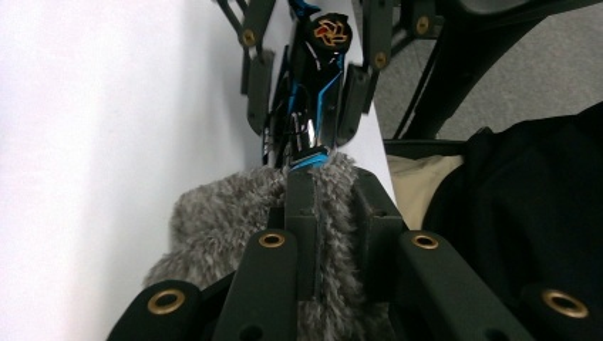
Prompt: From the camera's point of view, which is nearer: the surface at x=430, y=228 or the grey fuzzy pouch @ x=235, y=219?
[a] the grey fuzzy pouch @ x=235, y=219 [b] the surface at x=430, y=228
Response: [a] the grey fuzzy pouch @ x=235, y=219

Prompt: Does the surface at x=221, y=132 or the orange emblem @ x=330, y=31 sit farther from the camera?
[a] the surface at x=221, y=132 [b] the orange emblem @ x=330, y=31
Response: [a] the surface at x=221, y=132

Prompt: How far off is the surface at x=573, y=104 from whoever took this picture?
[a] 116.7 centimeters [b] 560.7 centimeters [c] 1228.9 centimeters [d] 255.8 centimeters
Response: [a] 116.7 centimeters

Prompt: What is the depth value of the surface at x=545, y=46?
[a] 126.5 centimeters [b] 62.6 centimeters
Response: [a] 126.5 centimeters

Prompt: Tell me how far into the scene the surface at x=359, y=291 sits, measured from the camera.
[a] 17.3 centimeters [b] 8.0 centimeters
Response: [b] 8.0 centimeters

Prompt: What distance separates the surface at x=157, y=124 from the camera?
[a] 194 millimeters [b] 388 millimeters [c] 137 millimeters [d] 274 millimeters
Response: [a] 194 millimeters

